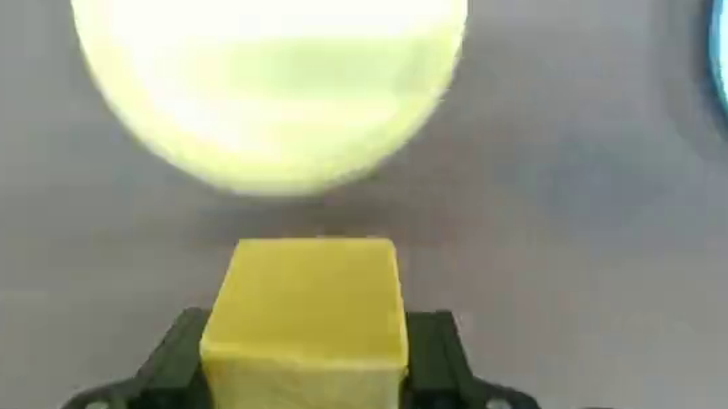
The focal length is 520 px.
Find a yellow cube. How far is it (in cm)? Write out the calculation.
Position in the image: (284, 372)
Endpoints: (203, 360), (407, 360)
Size in pixels = 407 - 203 = 204 px
Actual size ≈ 4.4 cm
Distance = focal length · actual size / size in pixels = 520 · 4.4 / 204 = 11.2 cm
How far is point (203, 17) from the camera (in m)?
0.255
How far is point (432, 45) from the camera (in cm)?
25.9
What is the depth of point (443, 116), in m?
0.281
